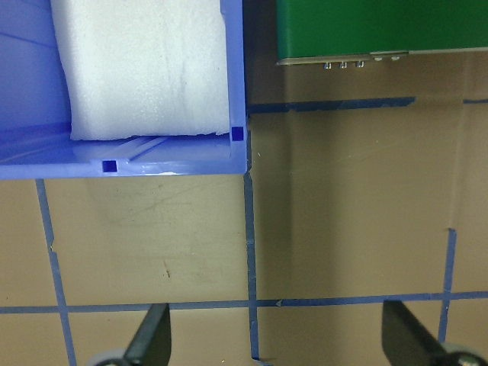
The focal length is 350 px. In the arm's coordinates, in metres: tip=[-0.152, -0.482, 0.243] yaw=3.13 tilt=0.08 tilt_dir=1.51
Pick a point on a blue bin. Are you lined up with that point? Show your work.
Blue bin: pixel (38, 149)
Spot straight below the gripper: (259, 191)
Gap right in the picture ≈ -0.198 m
Gap up in the picture ≈ 0.061 m
Picture right, in the arm's axes = (cos(yaw), sin(yaw)) = (cos(3.13), sin(3.13)) = (-1.000, 0.012)
Picture up, in the arm's axes = (-sin(yaw), cos(yaw)) = (-0.012, -1.000)
Move = gap right × picture right + gap up × picture up = -0.198 × (-1.000, 0.012) + 0.061 × (-0.012, -1.000) = (0.197, -0.063) m
Goal = tip + move = (-0.152, -0.482) + (0.197, -0.063) = (0.045, -0.545) m
Distance to move = √(0.197² + (-0.063)²) = 0.207 m
Lined up (within 0.02 m)? 0.207 ≥ 0.02, so no
